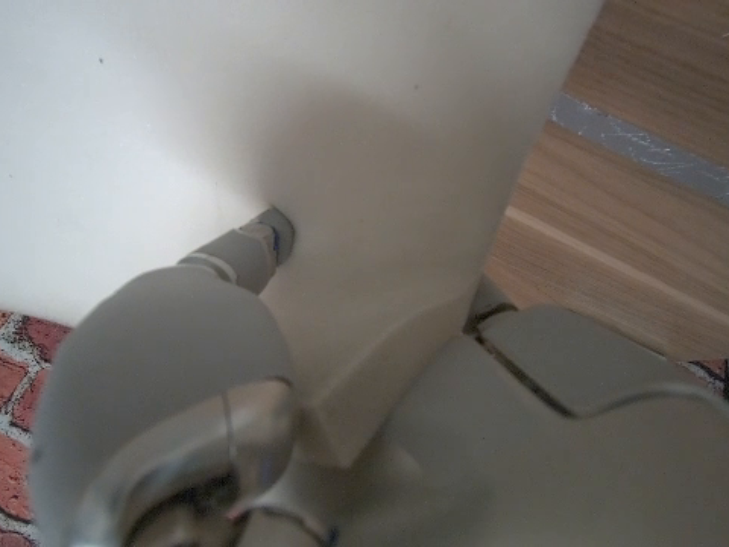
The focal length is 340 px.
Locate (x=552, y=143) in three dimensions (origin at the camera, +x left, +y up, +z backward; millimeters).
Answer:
(-129, 84, -261)

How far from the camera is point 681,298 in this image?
0.369 m

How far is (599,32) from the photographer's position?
0.645 ft

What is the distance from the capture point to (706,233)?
0.953 ft

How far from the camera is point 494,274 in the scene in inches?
17.24

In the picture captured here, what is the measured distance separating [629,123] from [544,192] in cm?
7.3

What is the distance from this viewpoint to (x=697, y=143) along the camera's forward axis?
23.4cm

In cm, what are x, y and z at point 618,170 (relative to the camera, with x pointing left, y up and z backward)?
(-17.5, 6.5, -26.5)

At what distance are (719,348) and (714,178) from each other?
0.272 m

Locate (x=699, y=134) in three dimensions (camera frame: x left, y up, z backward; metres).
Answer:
(-0.193, 0.074, -0.229)

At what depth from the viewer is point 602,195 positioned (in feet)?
0.945

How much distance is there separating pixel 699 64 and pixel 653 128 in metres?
0.038

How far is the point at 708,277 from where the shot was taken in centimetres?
33.1

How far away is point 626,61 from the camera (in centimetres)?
20.6

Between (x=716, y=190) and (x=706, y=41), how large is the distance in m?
0.108

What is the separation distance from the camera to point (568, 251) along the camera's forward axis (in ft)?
1.179
